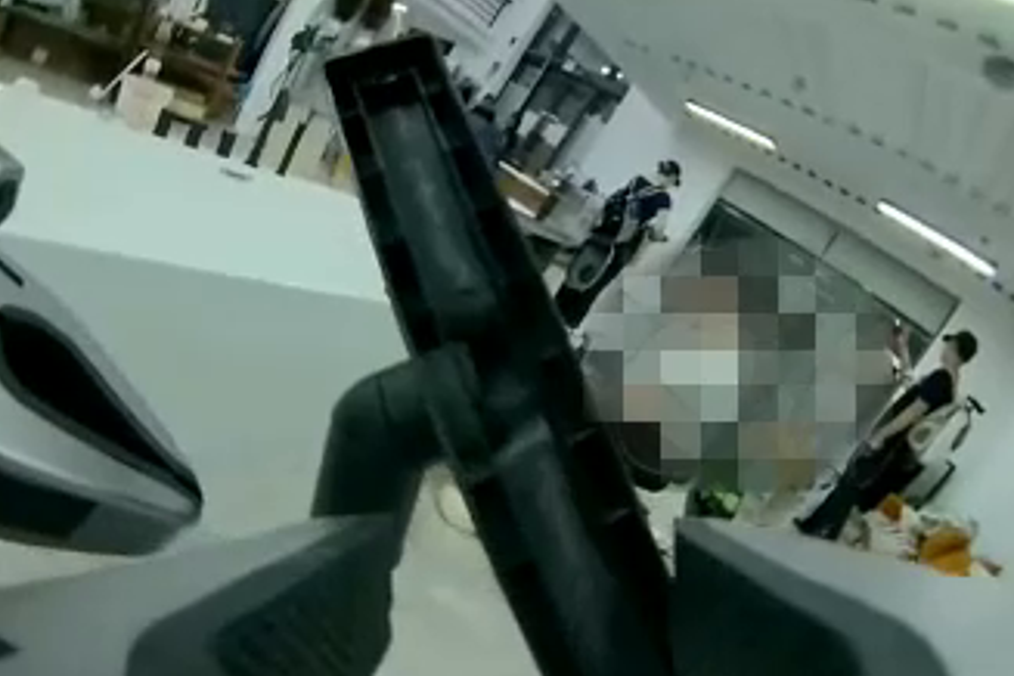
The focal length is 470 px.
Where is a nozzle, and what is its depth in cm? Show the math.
Pixel: (497, 389)
Edges: (439, 439), (581, 378)
Size in the image = √((581 - 439)² + (439 - 378)²) = 155 px
True size ≈ 4.7 cm
Distance from the camera = focal length · true size / size in the image = 470 · 4.7 / 155 = 14.3 cm
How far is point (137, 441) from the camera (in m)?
0.129
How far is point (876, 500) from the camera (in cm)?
327.2
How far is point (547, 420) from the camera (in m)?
0.140
